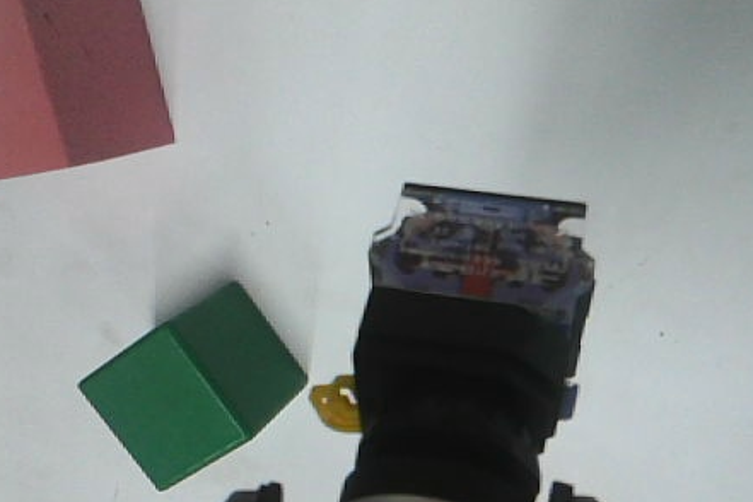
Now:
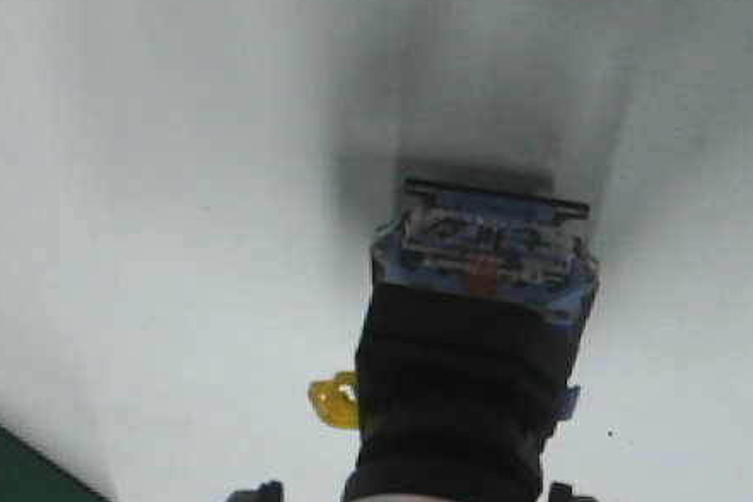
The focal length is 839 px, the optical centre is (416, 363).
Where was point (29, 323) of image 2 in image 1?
[324, 213]
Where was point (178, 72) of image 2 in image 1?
[466, 63]
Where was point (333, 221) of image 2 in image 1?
[526, 157]
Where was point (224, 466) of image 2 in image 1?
hidden
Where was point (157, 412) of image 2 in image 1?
hidden
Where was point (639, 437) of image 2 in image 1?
[684, 324]
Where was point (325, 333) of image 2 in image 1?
hidden
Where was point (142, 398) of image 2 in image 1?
hidden
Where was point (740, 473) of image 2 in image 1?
[746, 357]
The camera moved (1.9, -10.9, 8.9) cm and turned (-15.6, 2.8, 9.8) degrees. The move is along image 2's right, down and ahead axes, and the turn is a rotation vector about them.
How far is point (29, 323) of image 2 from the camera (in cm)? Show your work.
Same point in image 1: (324, 213)
Lens distortion: small
With the camera's turn undone = (324, 213) rotated by (15.6, -2.8, -9.8) degrees = (224, -18)
Shift in y = -18 - 323 = -341 px
Pixels from centre = -18 - 363 = -381 px
Depth = (focal length * move down - pixels from centre * move ahead) / shift = (839 * (-10.9) - (-381) * 8.9) / (-341) = (-9145.1 - (-3390.9)) / (-341) = -5754.2 / (-341) = 16.9 cm
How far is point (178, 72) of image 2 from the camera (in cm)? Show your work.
Same point in image 1: (466, 63)
Lens distortion: small
With the camera's turn undone = (466, 63) rotated by (15.6, -2.8, -9.8) degrees = (348, -231)
Shift in y = -231 - 72 = -303 px
Pixels from centre = -231 - 363 = -594 px
Depth = (focal length * move down - pixels from centre * move ahead) / shift = (839 * (-10.9) - (-594) * 8.9) / (-303) = (-9145.1 - (-5286.6)) / (-303) = -3858.5 / (-303) = 12.7 cm
